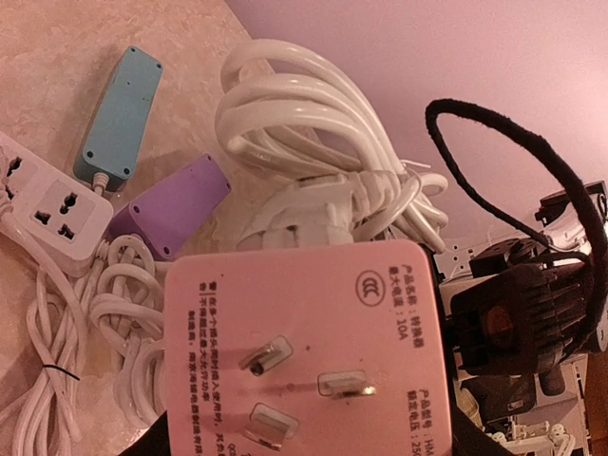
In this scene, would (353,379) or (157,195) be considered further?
(157,195)

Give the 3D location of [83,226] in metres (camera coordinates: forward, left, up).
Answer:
(0.195, 0.152, 0.001)

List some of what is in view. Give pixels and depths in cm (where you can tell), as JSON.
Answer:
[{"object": "white plug", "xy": [308, 204]}, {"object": "purple block", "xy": [170, 204], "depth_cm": 26.3}, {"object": "teal strip", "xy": [118, 118], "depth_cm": 25.7}]

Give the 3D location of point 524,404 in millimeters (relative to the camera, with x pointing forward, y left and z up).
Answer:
(1498, -1298, -1037)

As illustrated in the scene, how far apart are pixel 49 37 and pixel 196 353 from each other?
365 mm

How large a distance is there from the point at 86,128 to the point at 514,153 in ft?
2.43

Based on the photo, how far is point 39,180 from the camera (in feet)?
0.58

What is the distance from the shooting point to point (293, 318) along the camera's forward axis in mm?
67

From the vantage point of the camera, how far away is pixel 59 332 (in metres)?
0.19

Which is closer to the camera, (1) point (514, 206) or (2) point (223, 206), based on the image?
(2) point (223, 206)

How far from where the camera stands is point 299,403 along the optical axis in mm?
62

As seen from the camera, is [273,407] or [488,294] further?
[488,294]

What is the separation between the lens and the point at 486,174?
65.8 cm

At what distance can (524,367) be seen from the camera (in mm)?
80

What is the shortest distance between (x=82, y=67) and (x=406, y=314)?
36.5cm

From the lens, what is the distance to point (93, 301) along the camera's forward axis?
0.20m

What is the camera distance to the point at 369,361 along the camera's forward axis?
0.212ft

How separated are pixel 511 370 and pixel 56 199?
26.0 cm
